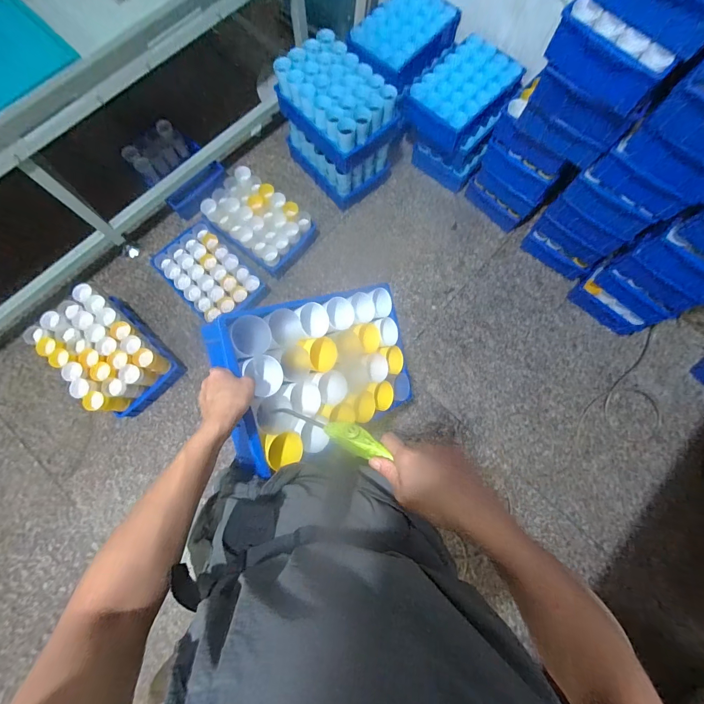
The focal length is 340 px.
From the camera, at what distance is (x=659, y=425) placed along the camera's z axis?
127.7 cm

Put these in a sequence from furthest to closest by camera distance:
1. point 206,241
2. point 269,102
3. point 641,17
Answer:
1. point 269,102
2. point 206,241
3. point 641,17

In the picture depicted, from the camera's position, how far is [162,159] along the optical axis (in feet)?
5.267

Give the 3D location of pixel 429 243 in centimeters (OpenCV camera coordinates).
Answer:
(33.9, -47.2, 148.7)

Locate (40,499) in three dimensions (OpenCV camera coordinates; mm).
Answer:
(-1120, 531, 1227)

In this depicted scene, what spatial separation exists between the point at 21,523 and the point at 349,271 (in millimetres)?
1514

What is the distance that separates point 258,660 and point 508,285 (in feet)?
4.907

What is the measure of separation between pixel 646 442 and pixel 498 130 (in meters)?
1.268

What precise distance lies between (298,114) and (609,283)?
1351 mm

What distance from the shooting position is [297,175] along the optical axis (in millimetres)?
1597

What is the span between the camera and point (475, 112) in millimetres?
1292

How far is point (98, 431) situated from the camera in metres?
1.262

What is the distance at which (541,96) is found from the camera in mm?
1012

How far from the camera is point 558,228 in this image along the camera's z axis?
4.285 feet

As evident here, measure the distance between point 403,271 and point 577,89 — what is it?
29.26 inches

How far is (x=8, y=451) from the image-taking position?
1.251 meters

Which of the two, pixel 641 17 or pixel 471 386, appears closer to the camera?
pixel 641 17

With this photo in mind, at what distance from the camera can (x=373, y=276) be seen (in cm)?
142.7

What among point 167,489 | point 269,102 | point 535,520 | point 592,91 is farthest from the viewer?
point 269,102

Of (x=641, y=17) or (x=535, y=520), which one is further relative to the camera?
(x=535, y=520)

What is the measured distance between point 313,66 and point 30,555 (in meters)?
2.021

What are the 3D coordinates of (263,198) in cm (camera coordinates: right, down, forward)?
(-35.8, -62.0, 137.9)

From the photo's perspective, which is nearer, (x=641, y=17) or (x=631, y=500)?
(x=641, y=17)
